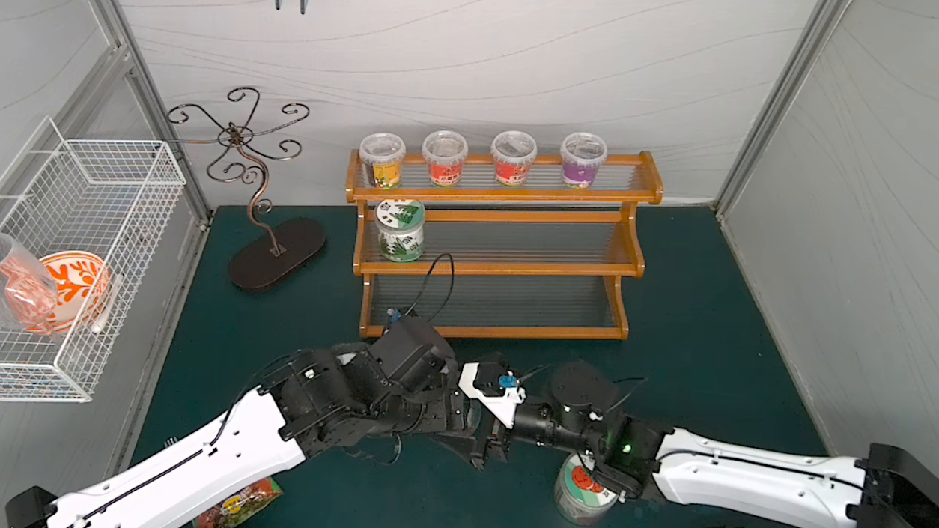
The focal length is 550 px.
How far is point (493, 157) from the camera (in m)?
0.84
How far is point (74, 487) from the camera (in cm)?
42.3
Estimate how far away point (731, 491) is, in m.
0.52
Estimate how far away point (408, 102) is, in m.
1.10
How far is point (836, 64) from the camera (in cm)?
94.2
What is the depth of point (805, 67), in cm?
98.8
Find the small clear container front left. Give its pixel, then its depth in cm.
(514, 152), 83.9 cm
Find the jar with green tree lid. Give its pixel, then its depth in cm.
(400, 221), 89.4 cm
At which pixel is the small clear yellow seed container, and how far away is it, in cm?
(383, 153), 82.8 cm
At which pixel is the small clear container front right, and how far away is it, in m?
(582, 152), 0.842 m
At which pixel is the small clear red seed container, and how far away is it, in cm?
(445, 152), 83.7 cm
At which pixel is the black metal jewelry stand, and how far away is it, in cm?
(291, 242), 115.6 cm
